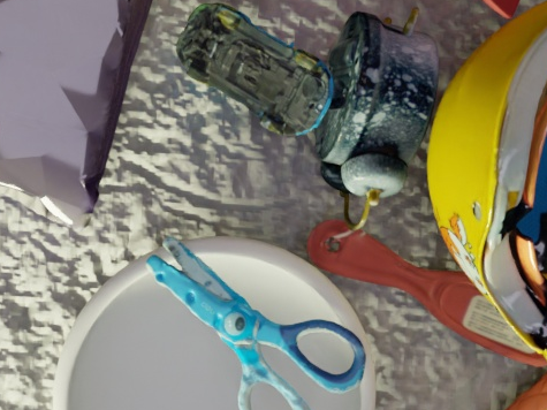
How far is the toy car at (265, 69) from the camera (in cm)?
60.9
